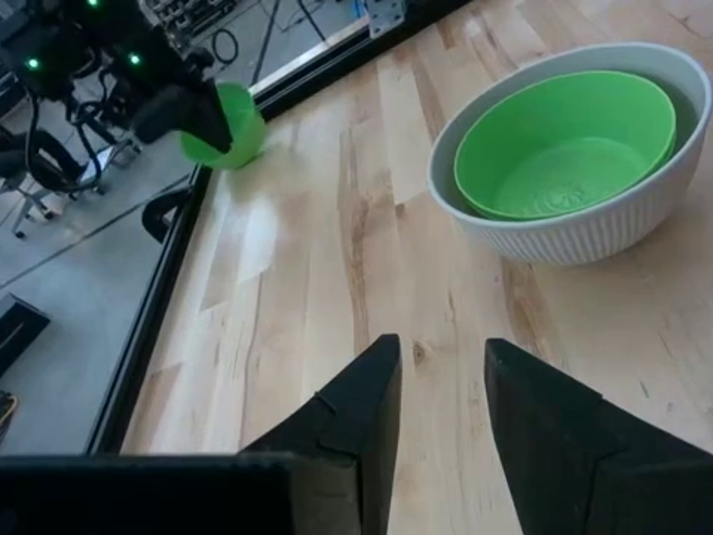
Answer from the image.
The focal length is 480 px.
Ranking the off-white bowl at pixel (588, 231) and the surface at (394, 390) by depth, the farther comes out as the off-white bowl at pixel (588, 231).
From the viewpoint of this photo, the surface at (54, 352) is 236.4 cm away.
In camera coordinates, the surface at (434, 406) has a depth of 27.5 cm.
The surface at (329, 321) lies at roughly 37.6 cm from the camera.
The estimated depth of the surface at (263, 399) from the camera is 35.6 cm.
